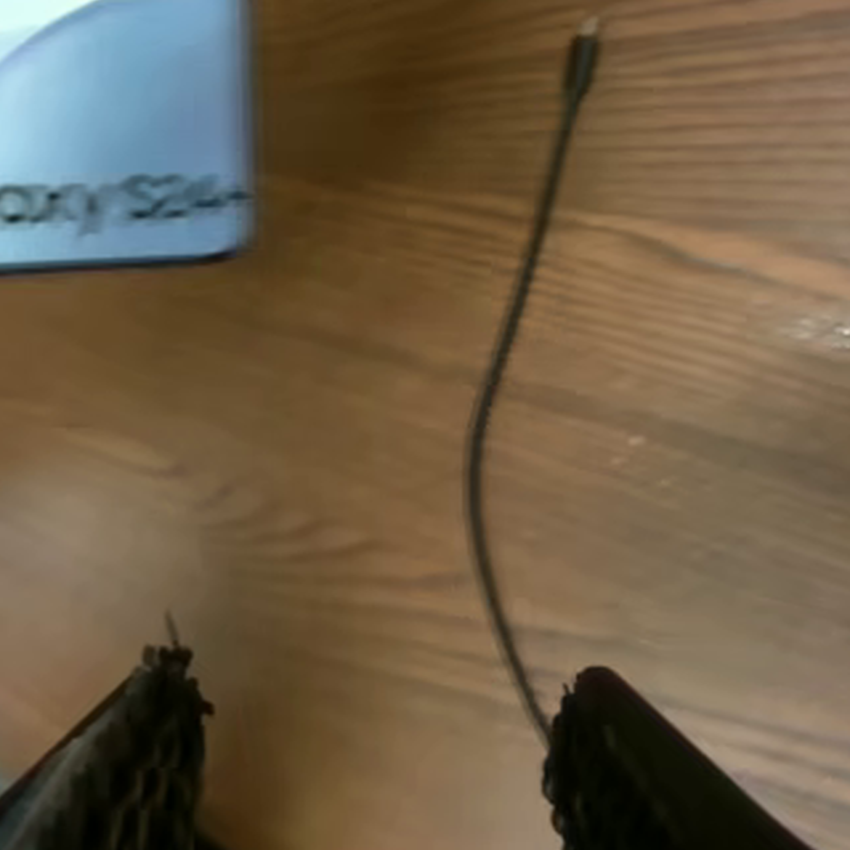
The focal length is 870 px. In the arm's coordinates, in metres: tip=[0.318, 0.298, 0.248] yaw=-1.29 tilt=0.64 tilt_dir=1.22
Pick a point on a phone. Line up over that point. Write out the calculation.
Phone: at (38, 67)
Spot straight below the gripper: (764, 448)
Gap right in the picture ≈ -0.095 m
Gap up in the picture ≈ 0.090 m
Picture right, in the arm's axes = (cos(yaw), sin(yaw)) = (cos(-1.29), sin(-1.29)) = (0.277, -0.961)
Picture up, in the arm's axes = (-sin(yaw), cos(yaw)) = (0.961, 0.277)
Move = gap right * picture right + gap up * picture up = -0.095 * (0.277, -0.961) + 0.090 * (0.961, 0.277) = (0.060, 0.116) m
Goal = tip + move = (0.318, 0.298) + (0.060, 0.116) = (0.378, 0.414) m
Length of the move = sqrt(0.060^2 + 0.116^2) = 0.131 m
Lined up already (within 0.02 m)? 0.131 >= 0.02, so no
